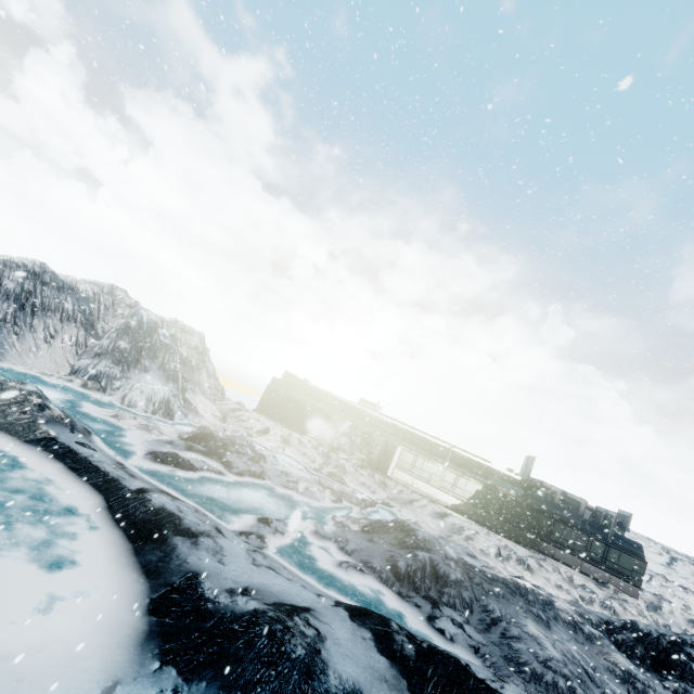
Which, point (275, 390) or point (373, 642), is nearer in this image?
point (373, 642)

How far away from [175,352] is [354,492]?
16.7 meters

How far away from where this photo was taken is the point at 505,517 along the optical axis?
1046 inches

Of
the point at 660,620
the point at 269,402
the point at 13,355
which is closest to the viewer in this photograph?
the point at 13,355

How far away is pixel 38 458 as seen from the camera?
9.78 m

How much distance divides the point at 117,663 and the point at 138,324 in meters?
23.2

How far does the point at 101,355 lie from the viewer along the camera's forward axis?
21391mm

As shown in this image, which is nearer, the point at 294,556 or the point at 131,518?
the point at 131,518

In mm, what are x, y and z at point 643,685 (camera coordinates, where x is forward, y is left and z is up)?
(11320, -9675, -11055)

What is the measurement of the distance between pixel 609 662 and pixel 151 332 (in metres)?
29.7

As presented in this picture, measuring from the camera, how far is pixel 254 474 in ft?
54.6

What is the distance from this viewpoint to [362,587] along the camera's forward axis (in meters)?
11.1

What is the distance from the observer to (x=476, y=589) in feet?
40.9

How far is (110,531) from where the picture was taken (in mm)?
8031

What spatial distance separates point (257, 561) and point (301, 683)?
3.88m

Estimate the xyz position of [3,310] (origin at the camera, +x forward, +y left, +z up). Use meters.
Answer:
(18.12, 17.93, 1.90)

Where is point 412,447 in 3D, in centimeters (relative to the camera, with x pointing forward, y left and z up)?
(3011, -569, -870)

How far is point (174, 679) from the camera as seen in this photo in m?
5.10

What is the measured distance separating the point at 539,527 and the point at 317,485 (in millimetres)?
18341

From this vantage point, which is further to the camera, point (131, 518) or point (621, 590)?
point (621, 590)

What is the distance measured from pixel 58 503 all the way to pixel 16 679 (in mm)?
4929

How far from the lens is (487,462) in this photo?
30.7 meters

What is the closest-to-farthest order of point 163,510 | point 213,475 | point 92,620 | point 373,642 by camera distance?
point 92,620, point 373,642, point 163,510, point 213,475
